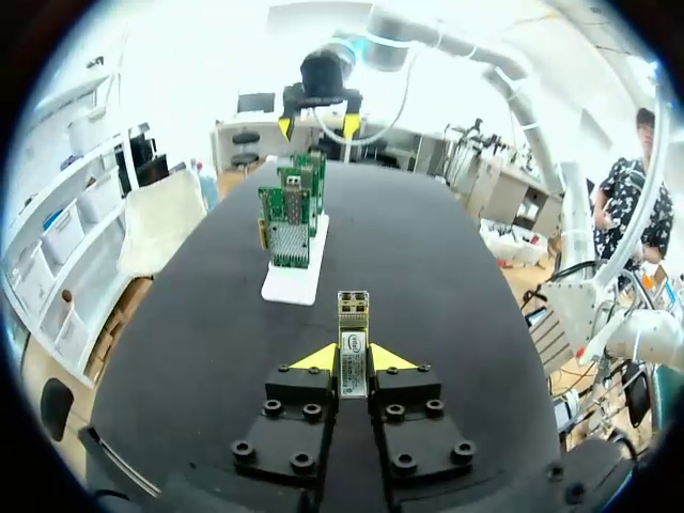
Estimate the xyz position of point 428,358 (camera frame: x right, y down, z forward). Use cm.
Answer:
(9.9, 12.7, 26.4)

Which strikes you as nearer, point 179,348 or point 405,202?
point 179,348

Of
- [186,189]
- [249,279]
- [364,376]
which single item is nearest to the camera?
[364,376]

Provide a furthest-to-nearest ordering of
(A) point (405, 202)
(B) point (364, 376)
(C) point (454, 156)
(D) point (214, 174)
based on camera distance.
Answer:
(C) point (454, 156) → (D) point (214, 174) → (A) point (405, 202) → (B) point (364, 376)

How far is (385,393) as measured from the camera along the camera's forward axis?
0.069 meters

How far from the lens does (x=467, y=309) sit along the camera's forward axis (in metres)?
0.334

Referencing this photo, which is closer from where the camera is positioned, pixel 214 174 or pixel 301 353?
pixel 301 353

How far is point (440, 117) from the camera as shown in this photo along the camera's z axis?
7.825 ft

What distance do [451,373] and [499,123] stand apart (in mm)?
3461

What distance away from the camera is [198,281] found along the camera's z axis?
307mm

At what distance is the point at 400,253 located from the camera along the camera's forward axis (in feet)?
1.393

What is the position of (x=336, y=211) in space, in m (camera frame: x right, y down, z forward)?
(-0.038, -0.118, 0.515)

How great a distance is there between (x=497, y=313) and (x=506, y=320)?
0.021 metres

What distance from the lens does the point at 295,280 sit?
33.6cm

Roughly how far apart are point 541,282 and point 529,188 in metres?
1.008

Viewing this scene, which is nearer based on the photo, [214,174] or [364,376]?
[364,376]

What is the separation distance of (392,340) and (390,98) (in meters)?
3.023

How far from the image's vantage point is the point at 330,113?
2.468 metres

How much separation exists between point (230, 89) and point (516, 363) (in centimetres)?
364.7

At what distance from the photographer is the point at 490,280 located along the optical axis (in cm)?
39.6

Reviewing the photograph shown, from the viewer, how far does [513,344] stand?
0.282 metres

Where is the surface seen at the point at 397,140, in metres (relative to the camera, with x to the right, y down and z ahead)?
(0.572, -1.556, 2.559)

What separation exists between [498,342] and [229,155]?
339.0cm
